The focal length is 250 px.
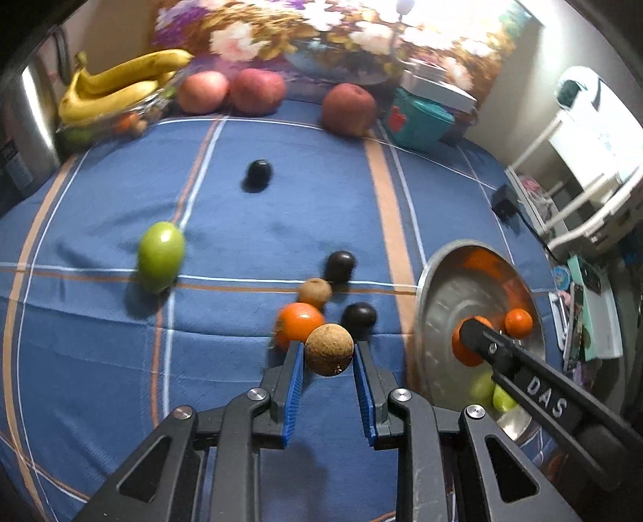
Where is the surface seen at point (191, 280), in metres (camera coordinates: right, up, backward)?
(-0.104, 0.002, -0.171)

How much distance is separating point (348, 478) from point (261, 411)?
0.447ft

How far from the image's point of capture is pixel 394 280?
223 mm

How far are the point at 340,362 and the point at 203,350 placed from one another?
10.4cm

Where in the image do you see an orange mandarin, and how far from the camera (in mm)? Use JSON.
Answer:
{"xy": [299, 323], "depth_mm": 154}

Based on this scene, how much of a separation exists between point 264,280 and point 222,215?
0.243 feet

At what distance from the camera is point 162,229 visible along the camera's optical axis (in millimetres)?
148

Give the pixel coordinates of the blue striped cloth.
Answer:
(101,341)

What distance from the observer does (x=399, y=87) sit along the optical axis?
10.89 inches

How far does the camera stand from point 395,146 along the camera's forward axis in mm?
317

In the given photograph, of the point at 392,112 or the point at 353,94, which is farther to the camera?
the point at 392,112

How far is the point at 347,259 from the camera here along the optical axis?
0.626ft

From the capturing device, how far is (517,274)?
244 millimetres

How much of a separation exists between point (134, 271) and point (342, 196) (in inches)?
8.30

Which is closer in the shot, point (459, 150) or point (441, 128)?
point (441, 128)

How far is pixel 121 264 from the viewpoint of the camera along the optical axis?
0.510 ft

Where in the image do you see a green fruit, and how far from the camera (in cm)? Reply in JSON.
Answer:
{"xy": [161, 257], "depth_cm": 14.2}

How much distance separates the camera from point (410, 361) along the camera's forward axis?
0.20 metres

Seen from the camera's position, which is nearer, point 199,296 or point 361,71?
point 199,296

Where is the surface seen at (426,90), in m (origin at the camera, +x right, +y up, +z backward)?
(0.142, 0.269, -0.246)
